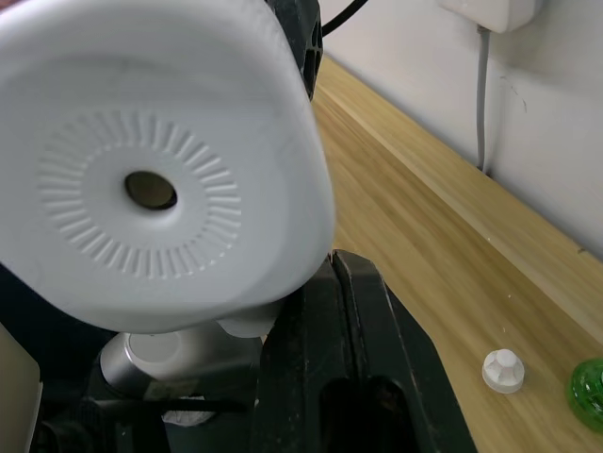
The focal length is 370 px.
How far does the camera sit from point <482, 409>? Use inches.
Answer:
11.2 inches
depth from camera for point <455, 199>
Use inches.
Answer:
15.8 inches
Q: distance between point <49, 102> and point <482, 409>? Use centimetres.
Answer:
33.1 centimetres
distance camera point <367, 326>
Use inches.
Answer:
2.4 inches
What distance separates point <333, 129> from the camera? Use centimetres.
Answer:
53.7 centimetres
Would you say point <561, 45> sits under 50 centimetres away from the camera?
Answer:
yes
